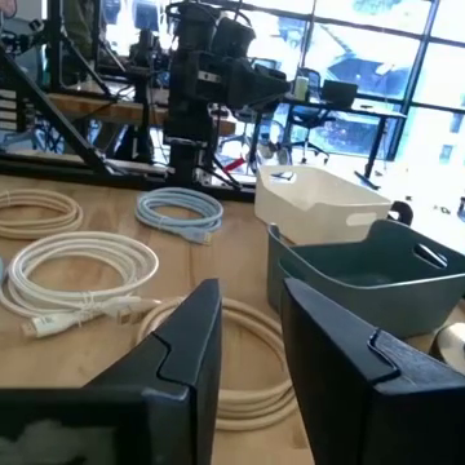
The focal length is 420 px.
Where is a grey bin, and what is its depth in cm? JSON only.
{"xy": [404, 299], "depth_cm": 38.7}
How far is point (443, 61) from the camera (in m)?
4.125
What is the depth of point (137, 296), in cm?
42.9
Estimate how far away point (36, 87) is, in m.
0.682
